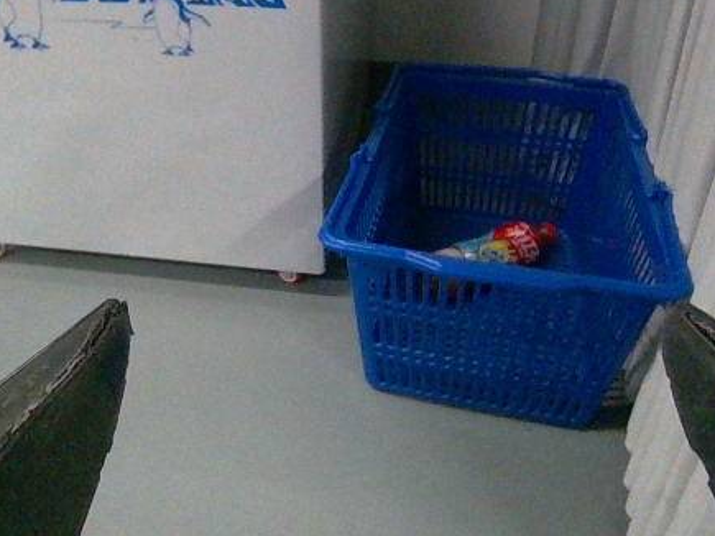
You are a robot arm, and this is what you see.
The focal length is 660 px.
Between the fridge at (109, 23) and the drink at (502, 244), which is nearer the lens? Tell me briefly.
The fridge is nearer the lens.
To pick up the blue basket at (512, 304), how wide is it across? Tell me briefly.
About 32.8 centimetres, judging by the image.
